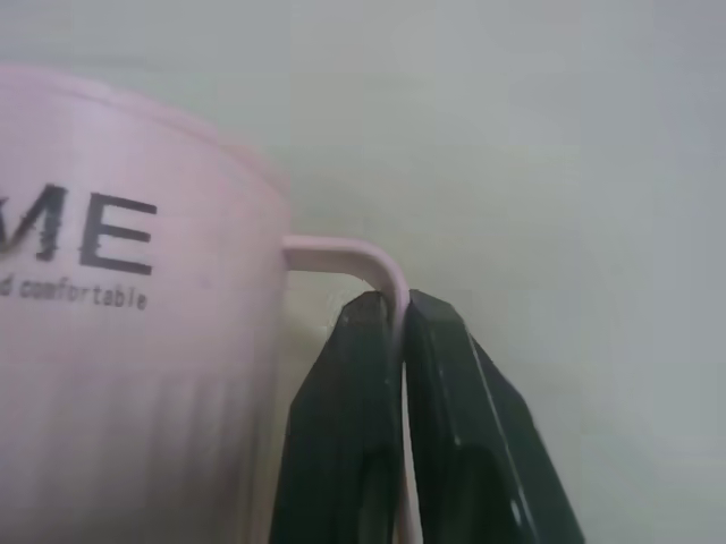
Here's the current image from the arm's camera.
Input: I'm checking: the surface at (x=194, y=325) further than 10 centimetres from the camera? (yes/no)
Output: No.
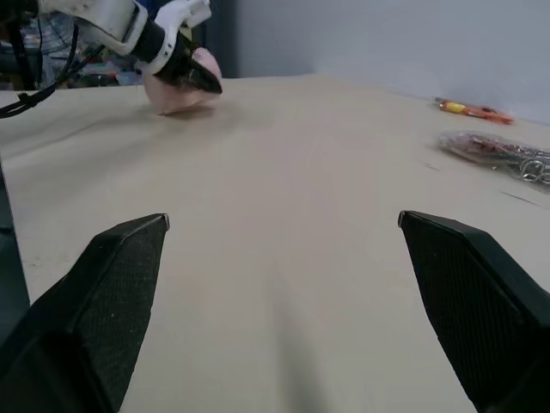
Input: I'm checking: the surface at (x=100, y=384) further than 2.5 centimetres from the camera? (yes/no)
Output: Yes.
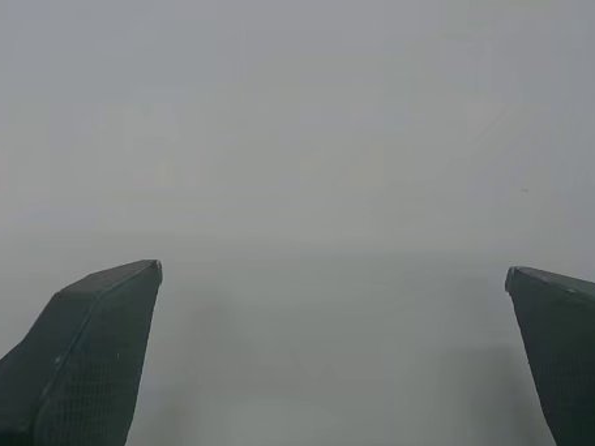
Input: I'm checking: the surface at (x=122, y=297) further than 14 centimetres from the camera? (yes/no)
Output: No.
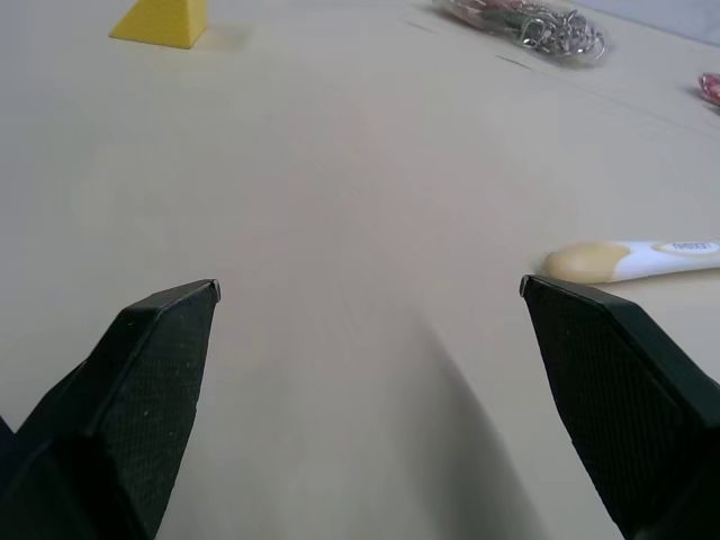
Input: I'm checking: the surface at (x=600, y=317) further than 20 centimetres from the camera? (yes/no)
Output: No.
